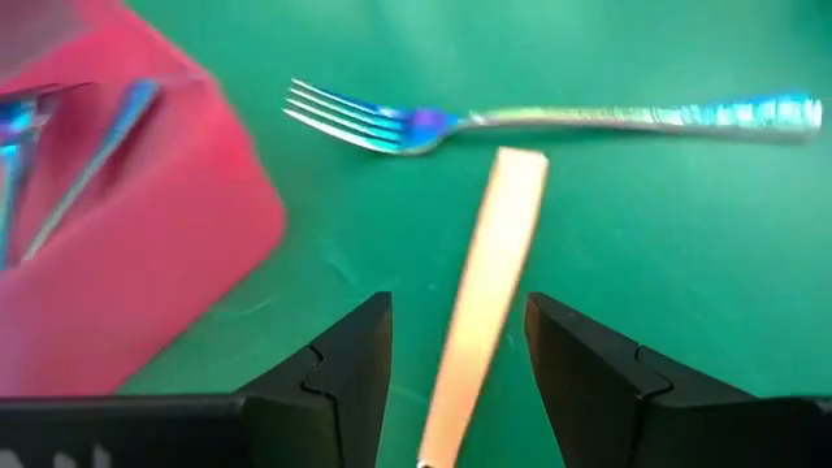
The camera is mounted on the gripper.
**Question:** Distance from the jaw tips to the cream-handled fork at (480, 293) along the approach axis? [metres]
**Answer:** 0.031 m forward.

